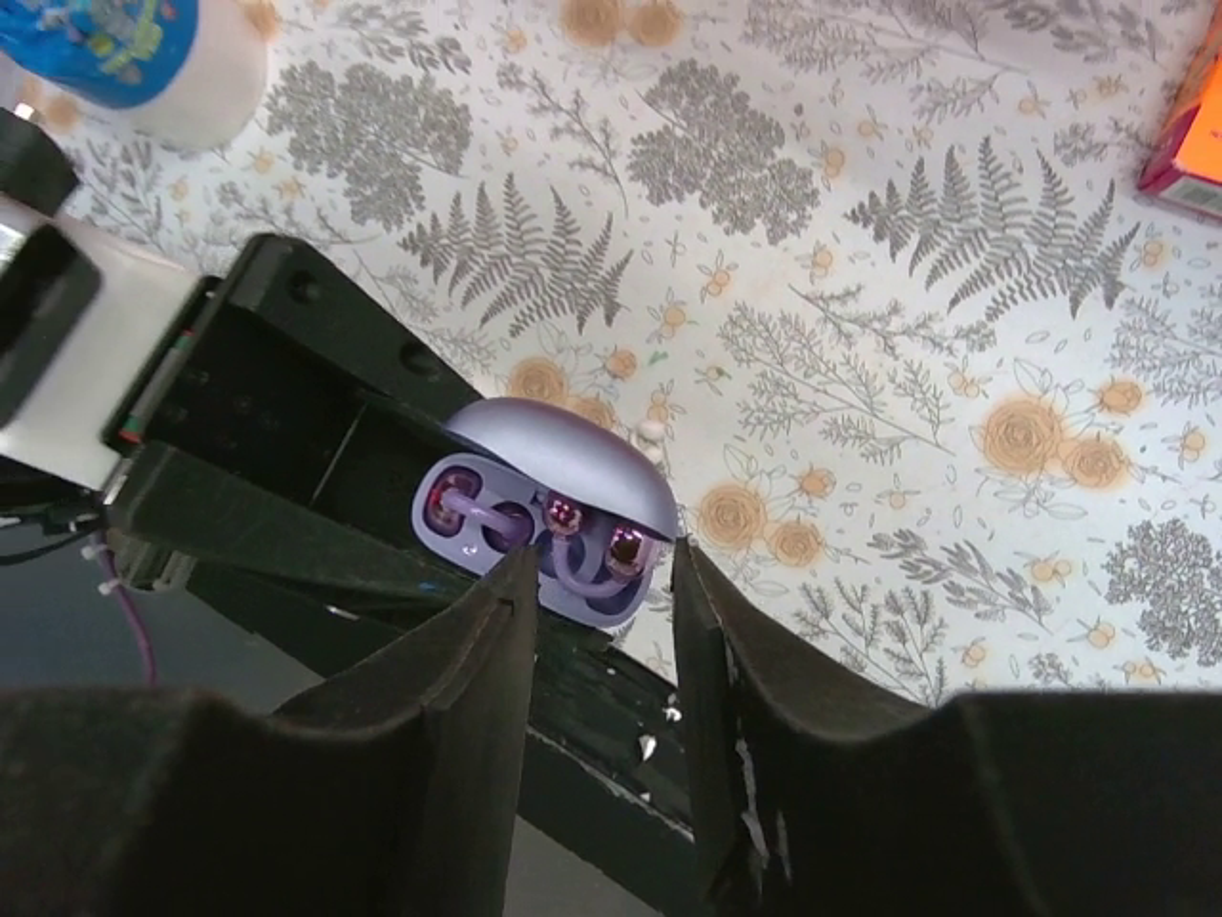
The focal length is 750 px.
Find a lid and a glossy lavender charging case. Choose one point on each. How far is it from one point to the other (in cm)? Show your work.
Lid: pixel (579, 459), depth ~ 17.1 cm
Glossy lavender charging case: pixel (545, 478), depth ~ 17.1 cm
Offset in the image plane ~ 0.9 cm
Depth offset = 17.1 - 17.1 = 0.0 cm
Distance = sqrt(offset in the image plane**2 + depth offset**2) = sqrt(0.9**2 + 0.0**2) = 0.9 cm
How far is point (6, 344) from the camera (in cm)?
15.3
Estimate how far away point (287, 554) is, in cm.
18.2
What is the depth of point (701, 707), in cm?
10.7
